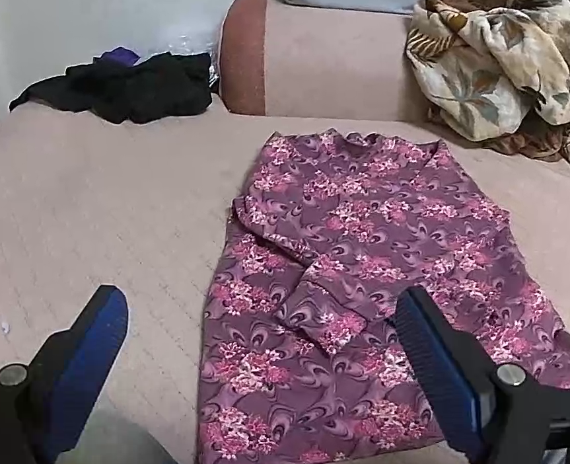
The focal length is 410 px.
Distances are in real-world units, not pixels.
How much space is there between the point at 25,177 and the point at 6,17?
0.766 m

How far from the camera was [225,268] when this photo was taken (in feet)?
1.619

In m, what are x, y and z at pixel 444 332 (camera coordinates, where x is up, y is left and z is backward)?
(-0.026, -0.039, -0.093)

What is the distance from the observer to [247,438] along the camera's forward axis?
0.355 m

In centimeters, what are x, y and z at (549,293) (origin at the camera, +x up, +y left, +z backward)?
(-10.0, -37.9, -48.9)

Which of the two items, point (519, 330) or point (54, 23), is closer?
point (519, 330)

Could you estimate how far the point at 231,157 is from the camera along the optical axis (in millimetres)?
714

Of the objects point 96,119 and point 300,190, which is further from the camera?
point 96,119

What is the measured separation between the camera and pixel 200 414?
1.214 feet

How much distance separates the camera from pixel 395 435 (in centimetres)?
35.7

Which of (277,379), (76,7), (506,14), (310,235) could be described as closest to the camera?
(277,379)

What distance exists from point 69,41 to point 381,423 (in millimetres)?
1251

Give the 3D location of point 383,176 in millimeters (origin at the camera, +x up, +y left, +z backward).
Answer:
(92, -170, -679)

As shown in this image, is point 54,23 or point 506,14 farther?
point 54,23

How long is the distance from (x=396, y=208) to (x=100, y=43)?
3.216 feet

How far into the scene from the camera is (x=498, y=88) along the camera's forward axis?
0.709 metres

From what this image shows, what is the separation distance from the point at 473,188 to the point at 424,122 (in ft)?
0.964

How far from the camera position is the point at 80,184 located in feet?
2.054

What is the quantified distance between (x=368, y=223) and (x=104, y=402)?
0.424 meters

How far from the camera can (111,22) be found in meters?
0.984

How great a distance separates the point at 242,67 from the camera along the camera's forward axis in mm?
830

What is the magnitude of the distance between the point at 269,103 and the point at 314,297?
54.4 centimetres

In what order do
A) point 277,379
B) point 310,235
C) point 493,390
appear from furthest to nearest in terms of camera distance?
point 310,235 → point 277,379 → point 493,390
